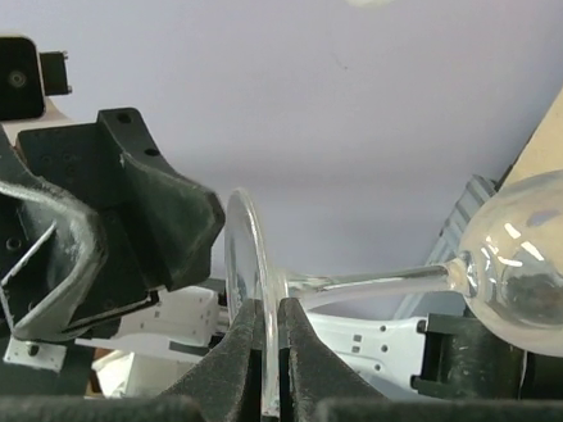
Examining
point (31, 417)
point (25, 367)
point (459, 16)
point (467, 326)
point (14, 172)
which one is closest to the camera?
point (31, 417)

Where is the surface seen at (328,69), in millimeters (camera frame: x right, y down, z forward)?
(55, -162, 600)

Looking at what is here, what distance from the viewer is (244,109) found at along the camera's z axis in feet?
2.070

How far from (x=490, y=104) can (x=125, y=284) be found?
53.5cm

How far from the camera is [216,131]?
0.649 meters

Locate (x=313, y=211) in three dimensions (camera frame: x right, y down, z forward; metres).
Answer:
(0.045, 0.001, 0.724)

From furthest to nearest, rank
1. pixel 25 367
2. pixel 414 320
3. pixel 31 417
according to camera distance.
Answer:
pixel 25 367
pixel 414 320
pixel 31 417

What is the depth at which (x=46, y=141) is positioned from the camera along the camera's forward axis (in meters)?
0.240

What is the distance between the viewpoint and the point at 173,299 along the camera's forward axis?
1.615ft

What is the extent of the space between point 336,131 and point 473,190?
0.198 m

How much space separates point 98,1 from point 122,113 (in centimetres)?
36.7

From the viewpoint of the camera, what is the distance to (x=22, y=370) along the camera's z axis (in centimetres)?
105.6

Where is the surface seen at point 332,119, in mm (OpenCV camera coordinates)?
(63, -112, 638)

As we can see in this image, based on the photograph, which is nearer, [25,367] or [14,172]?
[14,172]

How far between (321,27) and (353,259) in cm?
35.1

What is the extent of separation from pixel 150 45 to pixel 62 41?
10.1 centimetres

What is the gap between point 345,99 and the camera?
0.622 m

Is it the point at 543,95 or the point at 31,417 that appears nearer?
the point at 31,417

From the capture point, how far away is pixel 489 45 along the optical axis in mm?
581

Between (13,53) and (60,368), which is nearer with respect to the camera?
(13,53)

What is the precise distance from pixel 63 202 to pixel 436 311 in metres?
0.618

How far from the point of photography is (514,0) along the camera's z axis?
55.5 centimetres

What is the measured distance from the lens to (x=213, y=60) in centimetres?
59.4
